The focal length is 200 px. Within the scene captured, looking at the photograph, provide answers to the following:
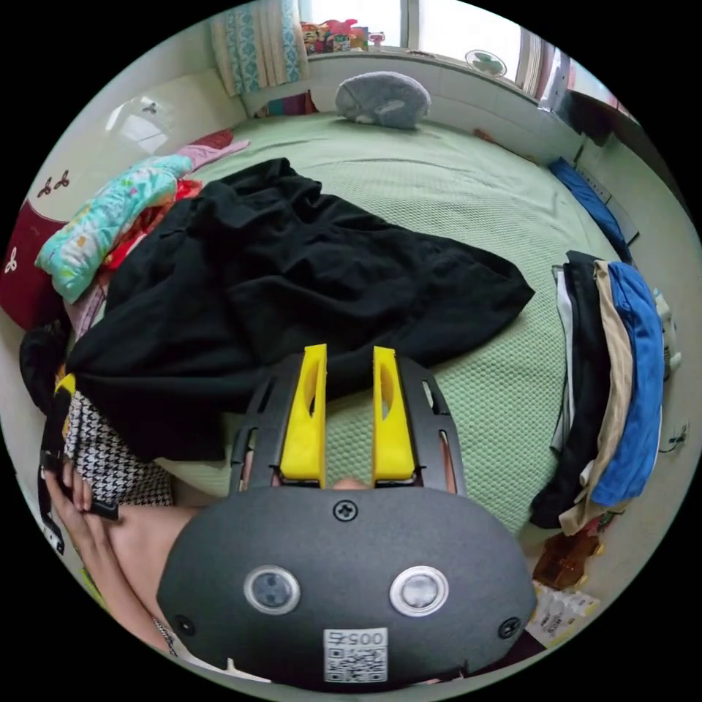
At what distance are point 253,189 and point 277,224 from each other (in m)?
0.106

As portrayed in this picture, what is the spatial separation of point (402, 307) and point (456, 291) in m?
0.069

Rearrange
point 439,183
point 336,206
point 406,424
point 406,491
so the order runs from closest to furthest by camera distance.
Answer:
point 406,491 < point 406,424 < point 336,206 < point 439,183

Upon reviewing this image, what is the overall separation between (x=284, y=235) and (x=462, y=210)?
0.282 m

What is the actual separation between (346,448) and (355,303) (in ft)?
0.437

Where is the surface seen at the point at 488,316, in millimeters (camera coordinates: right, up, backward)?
(148, 42, -192)

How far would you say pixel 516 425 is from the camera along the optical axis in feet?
0.527

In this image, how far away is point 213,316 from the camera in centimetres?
16.7

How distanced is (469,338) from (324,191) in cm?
30.8

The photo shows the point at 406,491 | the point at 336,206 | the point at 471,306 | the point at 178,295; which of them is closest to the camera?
the point at 406,491

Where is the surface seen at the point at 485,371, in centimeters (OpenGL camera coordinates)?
(13.5, -1.7, -18.1)

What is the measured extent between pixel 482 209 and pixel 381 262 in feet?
0.825

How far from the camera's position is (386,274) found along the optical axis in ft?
0.678

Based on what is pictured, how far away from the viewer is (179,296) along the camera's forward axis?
0.502ft

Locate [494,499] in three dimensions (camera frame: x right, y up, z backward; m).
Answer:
(0.140, -0.142, -0.140)

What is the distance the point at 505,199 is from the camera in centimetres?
27.7

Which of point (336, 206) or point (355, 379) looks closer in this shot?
point (355, 379)

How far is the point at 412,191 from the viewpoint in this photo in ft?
0.885

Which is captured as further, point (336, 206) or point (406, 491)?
point (336, 206)

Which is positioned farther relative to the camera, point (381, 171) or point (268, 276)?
point (381, 171)

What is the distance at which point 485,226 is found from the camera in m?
0.247

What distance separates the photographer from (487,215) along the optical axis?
0.253 metres

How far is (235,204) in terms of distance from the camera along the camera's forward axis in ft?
0.553
